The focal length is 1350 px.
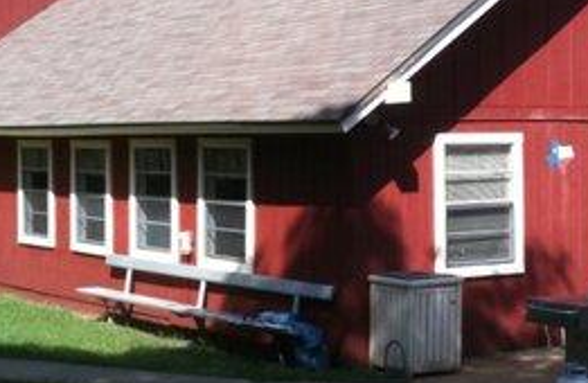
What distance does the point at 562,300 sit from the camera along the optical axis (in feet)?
35.5

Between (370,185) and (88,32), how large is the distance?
8717 mm

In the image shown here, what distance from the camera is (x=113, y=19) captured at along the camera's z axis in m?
20.7

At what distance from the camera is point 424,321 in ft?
42.0

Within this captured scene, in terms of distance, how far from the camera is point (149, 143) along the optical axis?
16.5m

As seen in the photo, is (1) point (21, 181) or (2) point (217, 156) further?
(1) point (21, 181)

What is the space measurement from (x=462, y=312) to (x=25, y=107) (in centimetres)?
769

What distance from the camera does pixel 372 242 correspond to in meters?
13.4

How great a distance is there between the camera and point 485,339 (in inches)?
555

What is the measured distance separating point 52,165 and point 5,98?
5.63 feet

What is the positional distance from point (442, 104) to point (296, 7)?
3.14 m

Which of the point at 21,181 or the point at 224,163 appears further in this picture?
the point at 21,181

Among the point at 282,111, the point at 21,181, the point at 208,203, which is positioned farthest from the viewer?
the point at 21,181

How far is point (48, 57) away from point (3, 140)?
58.5 inches

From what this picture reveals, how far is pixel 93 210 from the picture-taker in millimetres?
18090

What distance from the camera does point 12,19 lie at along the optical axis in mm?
23970

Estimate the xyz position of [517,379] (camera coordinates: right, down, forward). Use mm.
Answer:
(2078, 1750, 12629)

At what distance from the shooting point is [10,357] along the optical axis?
46.1 feet

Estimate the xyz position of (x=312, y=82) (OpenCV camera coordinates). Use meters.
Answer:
(0.18, -1.09, 13.49)

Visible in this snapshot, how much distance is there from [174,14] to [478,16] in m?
6.86

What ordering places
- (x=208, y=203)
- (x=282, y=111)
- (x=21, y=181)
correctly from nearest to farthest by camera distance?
1. (x=282, y=111)
2. (x=208, y=203)
3. (x=21, y=181)

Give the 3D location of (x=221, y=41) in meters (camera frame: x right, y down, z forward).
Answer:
(-0.88, -1.83, 16.49)

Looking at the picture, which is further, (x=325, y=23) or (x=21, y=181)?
(x=21, y=181)
